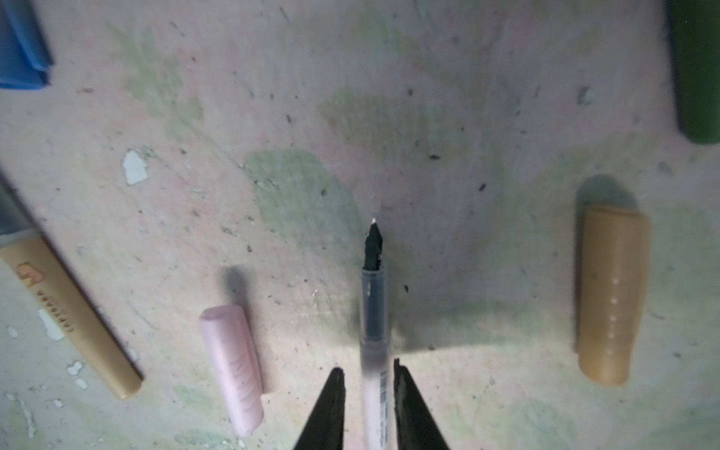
How far does the camera sit from the gold cap at <611, 296>? Answer in a sentence.
Answer: In camera coordinates, the gold cap at <611, 296> has a depth of 76 mm.
Given 70 mm, is the pink cap at <233, 366> nearer the camera than that? Answer yes or no.
Answer: No
depth of the point at <411, 246>
Answer in a sentence.
Answer: The photo places the point at <411, 246> at a depth of 89 mm.
I'm wondering how far the gold cap at <611, 296> is from the point at <404, 177>. Answer in a sentence.
Answer: The vector from the point at <404, 177> to the gold cap at <611, 296> has a length of 71 mm.
